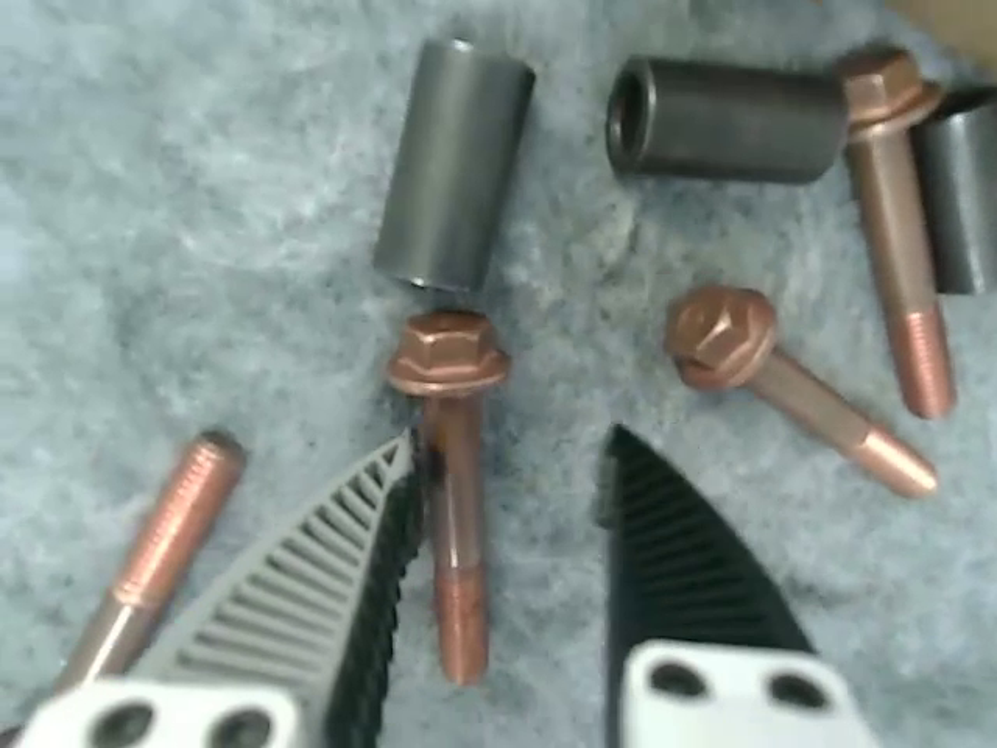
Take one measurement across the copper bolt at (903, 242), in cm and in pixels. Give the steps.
Real span ~ 6.9 cm
Endpoints: (889, 49), (916, 414)
Apparent span = sqrt((916 - 889)**2 + (414 - 49)**2) = 366 px
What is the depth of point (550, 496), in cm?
13.5
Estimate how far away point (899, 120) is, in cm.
11.9
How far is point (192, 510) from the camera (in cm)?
11.5
